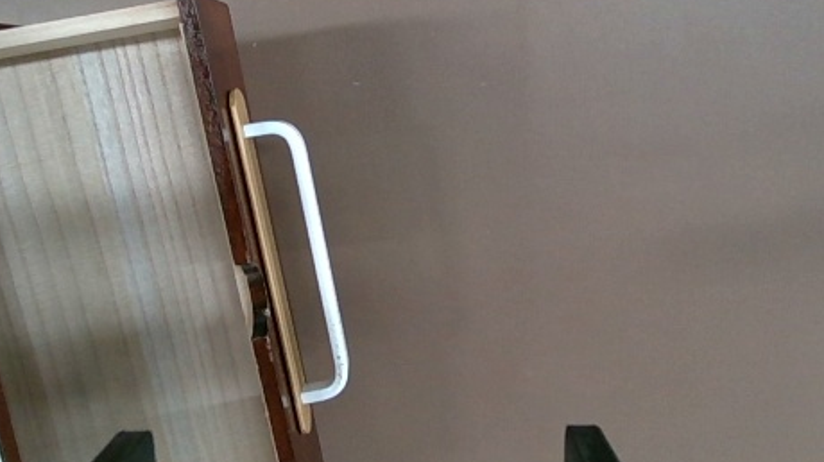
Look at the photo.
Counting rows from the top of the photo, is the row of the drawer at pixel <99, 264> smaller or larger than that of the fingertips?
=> smaller
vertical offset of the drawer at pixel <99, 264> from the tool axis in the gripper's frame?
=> down 1.3 in
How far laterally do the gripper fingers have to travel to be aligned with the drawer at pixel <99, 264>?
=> left 6.4 in
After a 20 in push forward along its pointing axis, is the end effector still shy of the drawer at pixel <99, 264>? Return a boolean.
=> false
